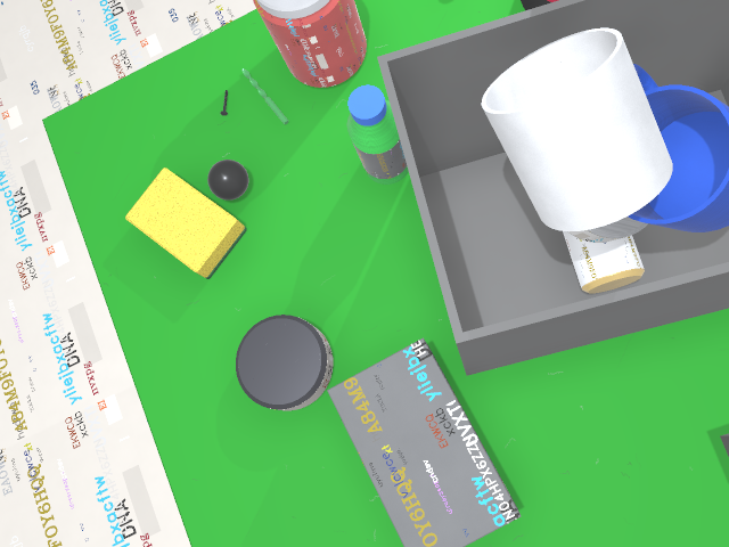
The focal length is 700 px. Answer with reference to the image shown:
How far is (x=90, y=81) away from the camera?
1710mm

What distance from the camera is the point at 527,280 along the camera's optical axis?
63.9 centimetres

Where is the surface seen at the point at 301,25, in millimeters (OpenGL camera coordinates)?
(-55, 214, -610)

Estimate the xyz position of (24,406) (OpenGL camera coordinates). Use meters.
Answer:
(-0.745, -0.291, -1.545)

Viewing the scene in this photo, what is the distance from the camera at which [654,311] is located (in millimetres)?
504

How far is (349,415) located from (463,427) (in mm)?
93

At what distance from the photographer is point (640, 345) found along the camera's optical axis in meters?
0.613

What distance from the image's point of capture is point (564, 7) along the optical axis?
46.0cm

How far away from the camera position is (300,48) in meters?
0.645

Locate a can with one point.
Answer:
(284, 362)

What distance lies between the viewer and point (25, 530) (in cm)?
148.1

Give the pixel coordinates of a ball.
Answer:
[228,179]

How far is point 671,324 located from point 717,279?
0.201 meters

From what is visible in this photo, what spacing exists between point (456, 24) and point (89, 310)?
45.69 inches

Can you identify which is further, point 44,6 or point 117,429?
point 44,6

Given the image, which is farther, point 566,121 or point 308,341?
point 308,341

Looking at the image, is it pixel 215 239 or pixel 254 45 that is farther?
pixel 254 45

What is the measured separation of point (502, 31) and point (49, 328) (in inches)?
54.90

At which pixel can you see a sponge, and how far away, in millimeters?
[186, 223], 676 millimeters

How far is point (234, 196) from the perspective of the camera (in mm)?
688
